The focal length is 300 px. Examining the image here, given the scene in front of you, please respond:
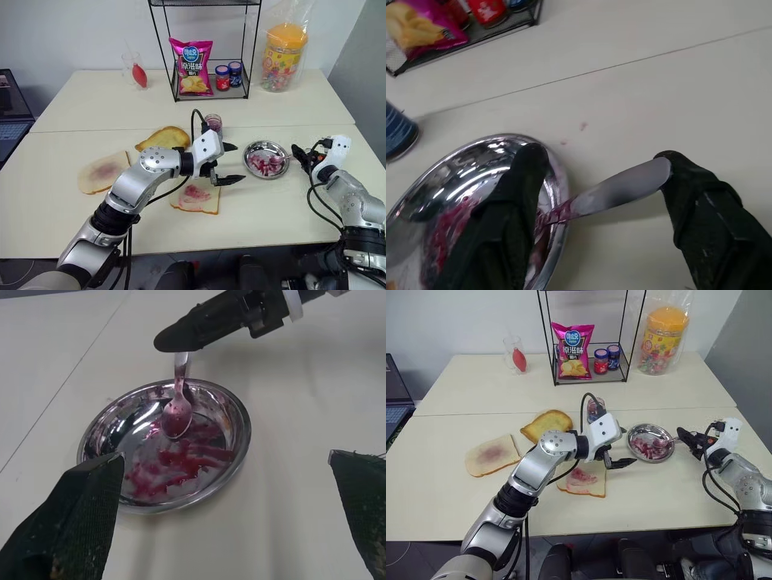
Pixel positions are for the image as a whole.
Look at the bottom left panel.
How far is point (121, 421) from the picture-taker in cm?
26.8

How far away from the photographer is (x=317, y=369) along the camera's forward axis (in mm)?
294

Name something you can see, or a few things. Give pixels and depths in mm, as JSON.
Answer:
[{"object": "spoon", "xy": [178, 405], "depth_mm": 267}, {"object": "jam-streaked metal dish", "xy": [235, 422], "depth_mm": 242}]

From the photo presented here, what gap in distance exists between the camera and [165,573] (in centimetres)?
19.0

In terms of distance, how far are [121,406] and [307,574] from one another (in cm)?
19.5

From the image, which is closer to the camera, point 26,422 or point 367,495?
point 367,495

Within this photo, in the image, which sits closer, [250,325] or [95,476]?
[95,476]

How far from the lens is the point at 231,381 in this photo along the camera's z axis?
0.300 m

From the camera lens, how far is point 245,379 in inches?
11.84

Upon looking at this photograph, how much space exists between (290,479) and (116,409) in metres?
0.159

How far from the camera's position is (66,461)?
272mm

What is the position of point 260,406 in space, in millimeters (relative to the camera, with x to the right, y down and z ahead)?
(62, -26, 272)

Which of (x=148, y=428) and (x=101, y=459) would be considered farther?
(x=148, y=428)

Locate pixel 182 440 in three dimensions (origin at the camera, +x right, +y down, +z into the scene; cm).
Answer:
(-0.9, 0.5, 25.9)

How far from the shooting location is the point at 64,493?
0.226 ft

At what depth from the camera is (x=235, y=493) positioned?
0.713ft

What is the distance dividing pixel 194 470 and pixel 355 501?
159 mm

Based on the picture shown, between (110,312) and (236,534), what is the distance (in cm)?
42.0
